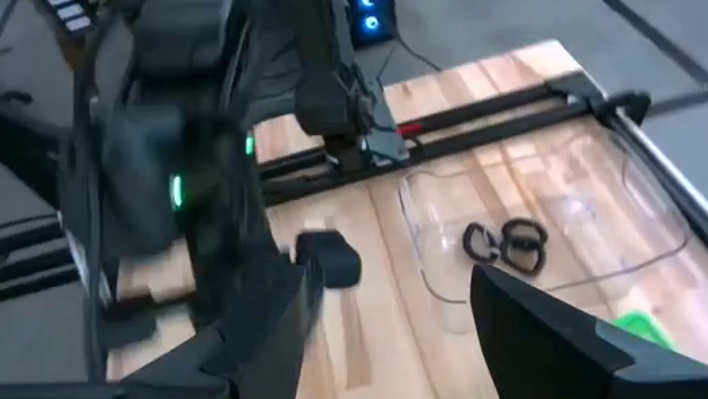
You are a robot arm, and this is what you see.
Pixel (x=526, y=122): how much farther than pixel (x=295, y=336)?
[1] 56 centimetres [2] 34 centimetres [3] 91 centimetres
Answer:
1
Can you see whether pixel (x=315, y=346) or pixel (x=568, y=26) is farther from the camera?
[1] pixel (x=315, y=346) [2] pixel (x=568, y=26)
Answer:
2
Figure out whether pixel (x=403, y=364) or pixel (x=210, y=80) is nearer the camera.
[1] pixel (x=210, y=80) [2] pixel (x=403, y=364)
Answer:
1
What's the camera depth reading for pixel (x=541, y=376)?
[1] 7 centimetres [2] 4 centimetres
Answer:
1
Report the point-to-point distance between pixel (x=526, y=122) and pixel (x=315, y=346).
[1] 26 centimetres [2] 44 centimetres
Answer:
2
How long would a straight line from pixel (x=403, y=364) to pixel (x=295, y=336) be?
[1] 42 centimetres [2] 25 centimetres [3] 15 centimetres
Answer:
1
Q: distance between pixel (x=541, y=376) and pixel (x=568, y=26)?
[1] 257 centimetres [2] 530 centimetres
Answer:
1
